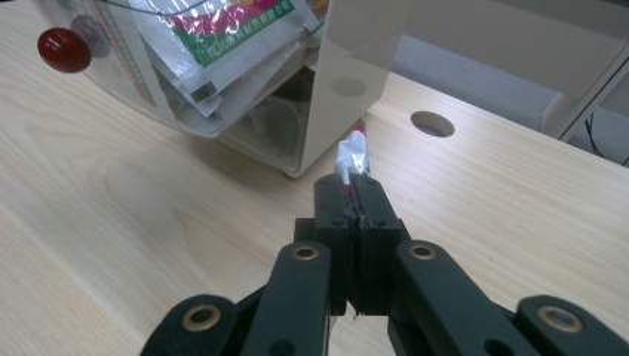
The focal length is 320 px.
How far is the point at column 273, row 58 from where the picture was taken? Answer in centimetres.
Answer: 15.2
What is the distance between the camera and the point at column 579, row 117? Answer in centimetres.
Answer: 124.5
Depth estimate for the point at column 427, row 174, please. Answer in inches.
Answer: 11.5
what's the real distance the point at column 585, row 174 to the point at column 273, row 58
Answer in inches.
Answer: 13.8
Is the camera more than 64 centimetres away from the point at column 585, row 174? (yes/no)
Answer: No.
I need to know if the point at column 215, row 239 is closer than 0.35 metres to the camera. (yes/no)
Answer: Yes.
